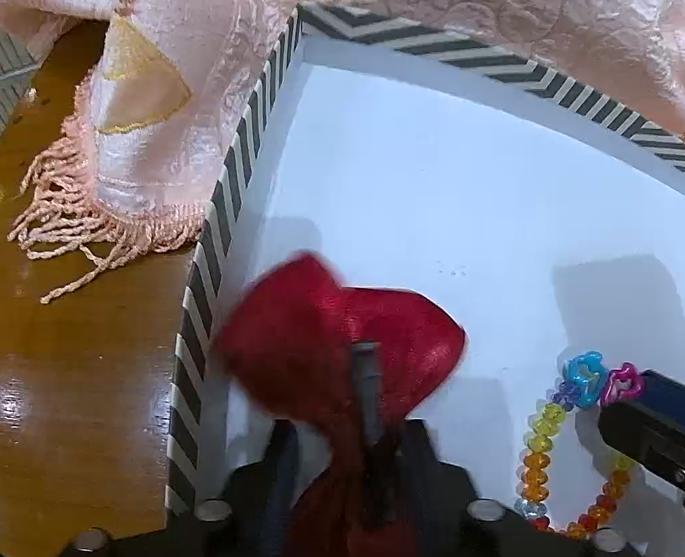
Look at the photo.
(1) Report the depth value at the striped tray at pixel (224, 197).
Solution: 117 millimetres, roughly.
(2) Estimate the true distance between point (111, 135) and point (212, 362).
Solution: 89 millimetres
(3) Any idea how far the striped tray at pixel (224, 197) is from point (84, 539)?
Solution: Straight line: 96 millimetres.
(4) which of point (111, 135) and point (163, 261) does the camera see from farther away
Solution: Point (163, 261) is the farther one.
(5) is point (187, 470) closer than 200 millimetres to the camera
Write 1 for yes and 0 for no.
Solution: 1
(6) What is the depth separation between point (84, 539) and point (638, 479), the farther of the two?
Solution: 78 millimetres.
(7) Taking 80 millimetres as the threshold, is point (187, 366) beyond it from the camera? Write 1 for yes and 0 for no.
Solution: 1
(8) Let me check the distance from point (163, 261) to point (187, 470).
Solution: It's about 81 millimetres.
